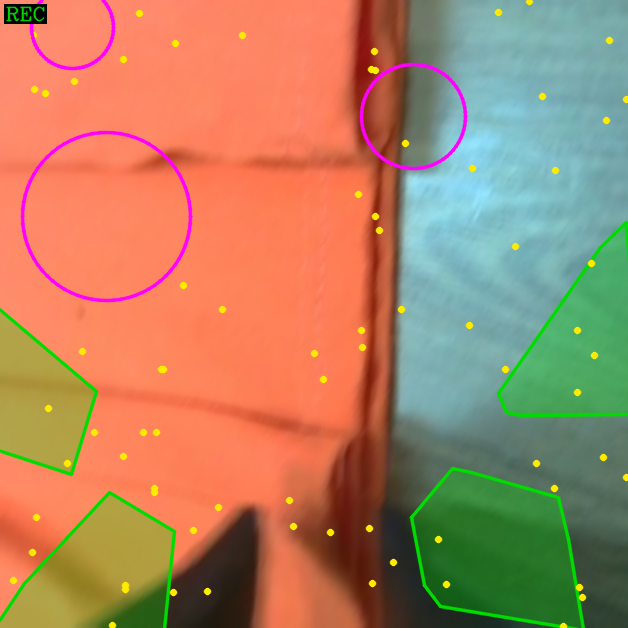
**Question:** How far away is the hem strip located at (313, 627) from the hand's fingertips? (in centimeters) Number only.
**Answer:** 3.1

